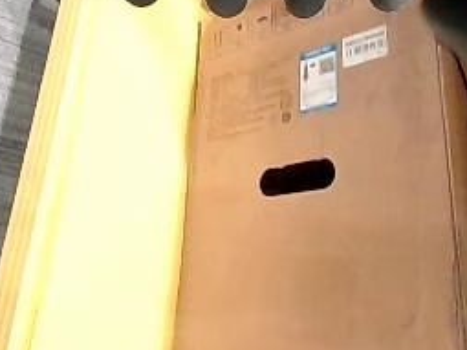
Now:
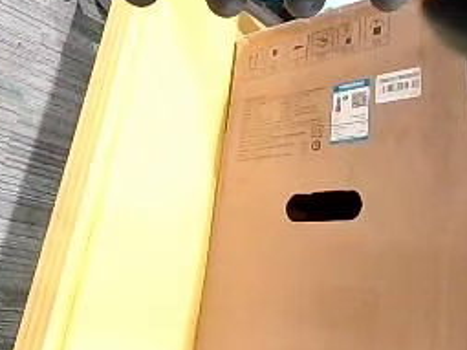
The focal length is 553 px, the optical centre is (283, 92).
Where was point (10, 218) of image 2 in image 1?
out of view
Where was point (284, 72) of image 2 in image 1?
[250, 46]
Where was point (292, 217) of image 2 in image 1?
[265, 192]
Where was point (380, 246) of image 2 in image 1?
[356, 215]
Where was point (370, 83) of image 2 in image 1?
[337, 47]
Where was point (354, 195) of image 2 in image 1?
[326, 163]
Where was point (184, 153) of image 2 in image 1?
[151, 137]
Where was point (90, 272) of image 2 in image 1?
[56, 265]
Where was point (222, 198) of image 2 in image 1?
[195, 182]
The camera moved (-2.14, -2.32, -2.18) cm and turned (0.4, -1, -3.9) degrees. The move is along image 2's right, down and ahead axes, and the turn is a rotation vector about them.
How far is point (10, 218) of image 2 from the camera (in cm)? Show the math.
In image 1: out of view, so can't triangulate
Depth ≈ 61.2 cm
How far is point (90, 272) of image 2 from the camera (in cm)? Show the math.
In image 1: (56, 265)
Lens distortion: small
Without the rotation = (56, 265) rotated by (-0.4, 1, 3.9) degrees = (55, 253)
Parallax in x = 55 - 90 = -35 px
Pixels from centre = 55 - 283 = -228 px
Depth = (focal length × move right - pixels from centre × move ahead) / parallax = (553 × (-2.14) - (-228) × (-2.18)) / (-35) = (-1183.42 - 497.04) / (-35) = -1680.46 / (-35) = 48.0 cm
